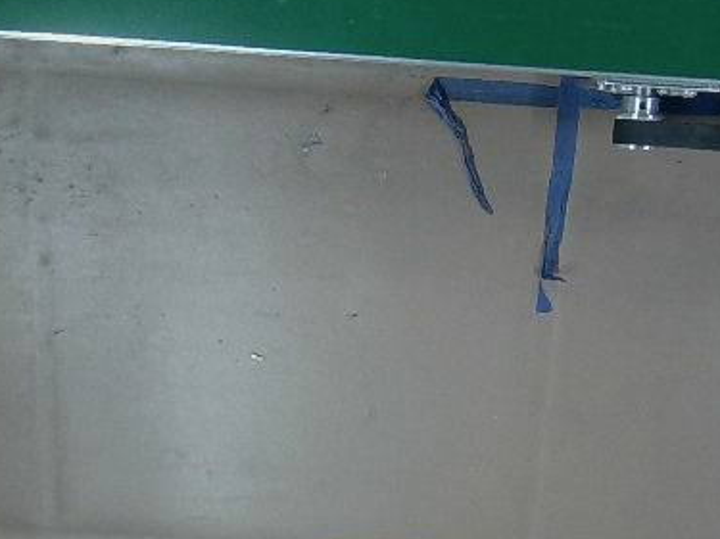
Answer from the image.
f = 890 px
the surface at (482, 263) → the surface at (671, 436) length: 13 cm
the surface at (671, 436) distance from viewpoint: 43 cm
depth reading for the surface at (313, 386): 45 cm
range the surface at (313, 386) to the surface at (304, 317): 4 cm
